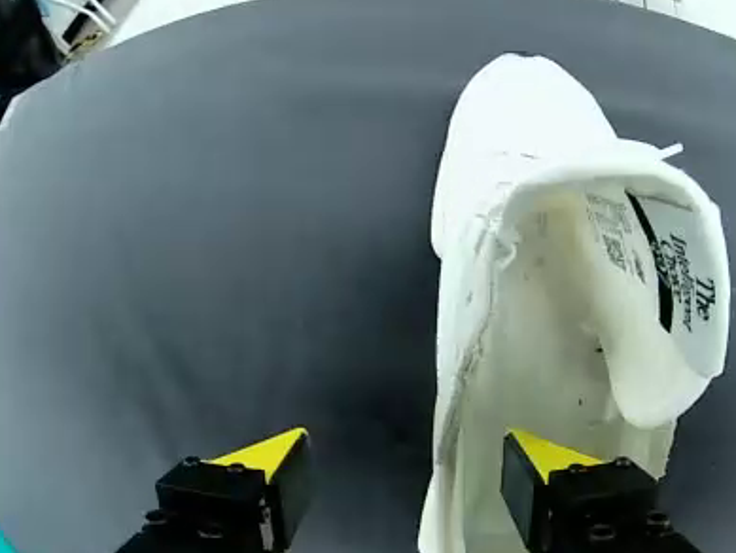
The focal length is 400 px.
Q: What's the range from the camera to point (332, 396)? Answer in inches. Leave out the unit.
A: 8.4
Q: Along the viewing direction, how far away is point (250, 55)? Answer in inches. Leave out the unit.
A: 11.8
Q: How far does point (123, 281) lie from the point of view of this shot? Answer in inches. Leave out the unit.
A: 10.8
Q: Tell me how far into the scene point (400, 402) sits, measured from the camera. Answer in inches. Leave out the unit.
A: 8.1
